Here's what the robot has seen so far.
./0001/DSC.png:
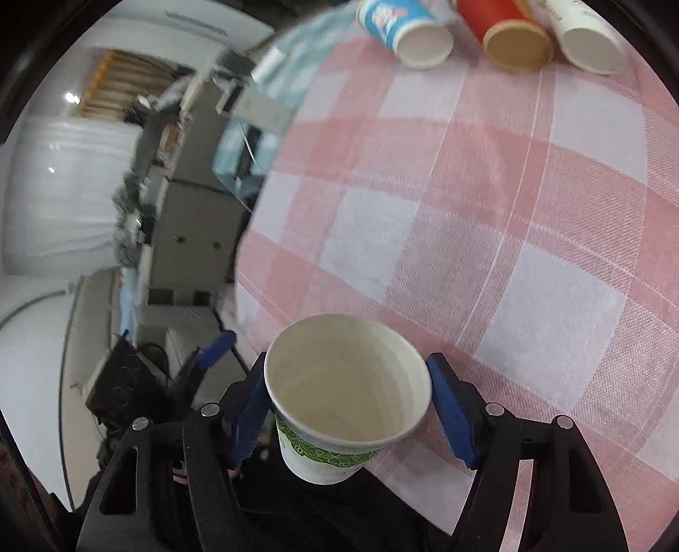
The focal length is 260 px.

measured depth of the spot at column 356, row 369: 12.4 cm
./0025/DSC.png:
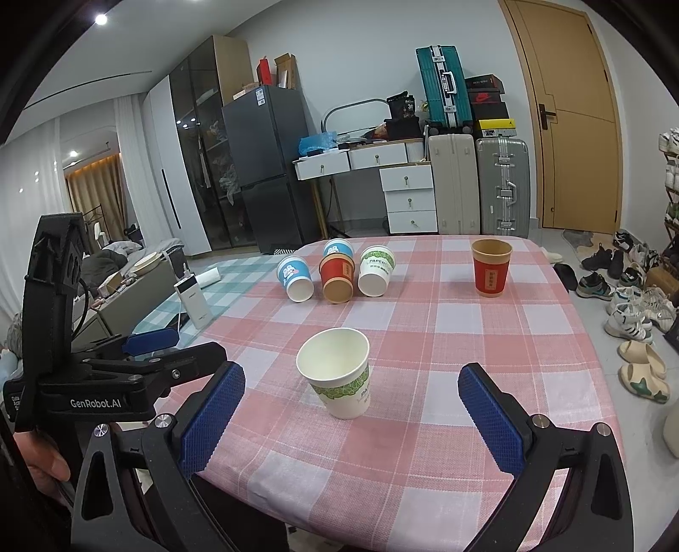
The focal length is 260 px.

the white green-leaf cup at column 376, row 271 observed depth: 46.4 cm
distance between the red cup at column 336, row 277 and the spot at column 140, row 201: 323.9 cm
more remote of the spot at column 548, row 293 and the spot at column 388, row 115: The spot at column 388, row 115
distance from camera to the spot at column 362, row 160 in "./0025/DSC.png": 163.7 cm
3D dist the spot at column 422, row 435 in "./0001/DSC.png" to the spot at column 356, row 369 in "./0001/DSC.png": 8.9 cm
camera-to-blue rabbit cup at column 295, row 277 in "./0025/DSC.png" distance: 49.9 cm
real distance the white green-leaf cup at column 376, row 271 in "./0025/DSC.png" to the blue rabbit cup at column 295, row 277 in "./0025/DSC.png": 15.7 cm
